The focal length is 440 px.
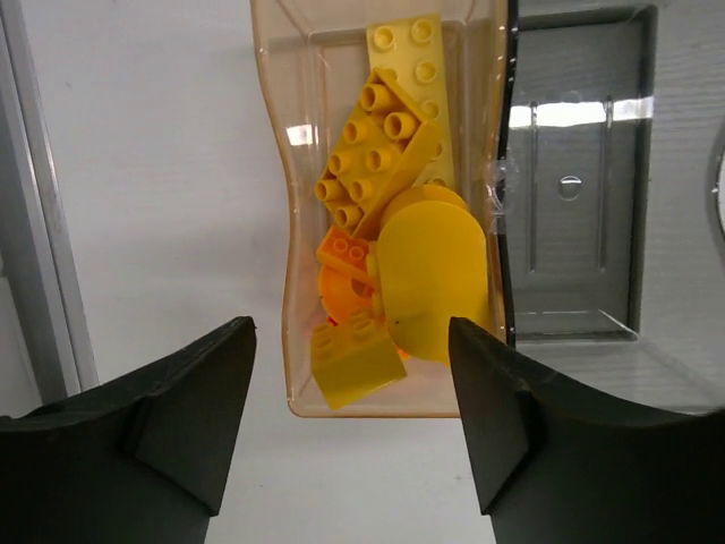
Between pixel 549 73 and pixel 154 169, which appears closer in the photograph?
pixel 549 73

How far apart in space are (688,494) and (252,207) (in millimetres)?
205

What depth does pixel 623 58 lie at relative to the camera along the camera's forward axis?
0.189 metres

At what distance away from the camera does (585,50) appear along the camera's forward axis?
19.0cm

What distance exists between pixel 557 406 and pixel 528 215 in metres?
0.149

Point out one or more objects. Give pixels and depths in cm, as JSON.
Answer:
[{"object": "grey box", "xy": [565, 204], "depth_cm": 20.4}]

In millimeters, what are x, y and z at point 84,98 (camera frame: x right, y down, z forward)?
(-141, -90, 219)

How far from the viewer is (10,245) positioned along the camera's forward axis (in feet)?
0.977

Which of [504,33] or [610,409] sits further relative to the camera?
[504,33]

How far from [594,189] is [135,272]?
23.2 centimetres

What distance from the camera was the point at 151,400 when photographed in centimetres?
8.2

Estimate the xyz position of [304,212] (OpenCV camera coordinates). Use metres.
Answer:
(-0.025, -0.027, 0.181)

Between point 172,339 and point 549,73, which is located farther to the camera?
point 172,339

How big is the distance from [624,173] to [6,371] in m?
0.389

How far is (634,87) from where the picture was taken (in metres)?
0.191

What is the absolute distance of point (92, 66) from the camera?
21.6 cm

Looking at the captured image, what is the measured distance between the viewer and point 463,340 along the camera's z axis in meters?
0.129

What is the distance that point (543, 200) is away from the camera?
0.671 ft
